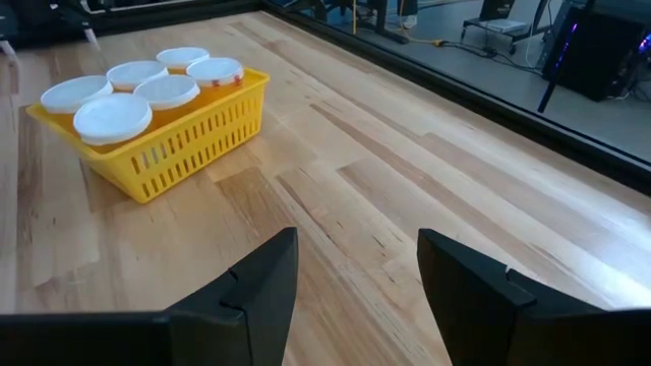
**Question:** Depth of the point at (x=395, y=315) from the viewer, in inches? Number only.
**Answer:** 7.3

**Question:** Depth of the point at (x=492, y=55) from the viewer, in inches? Number only.
**Answer:** 111.5

**Question:** Depth of the point at (x=221, y=246) from the viewer, in inches? Number only.
**Answer:** 8.7

**Question:** Depth of the point at (x=423, y=27) from the viewer, in inches? Number only.
**Answer:** 131.0

**Question:** Depth of the point at (x=8, y=283) from the viewer, in inches? Number only.
**Answer:** 7.8

**Question:** Depth of the point at (x=354, y=23) from the viewer, in inches? Number only.
**Answer:** 120.6

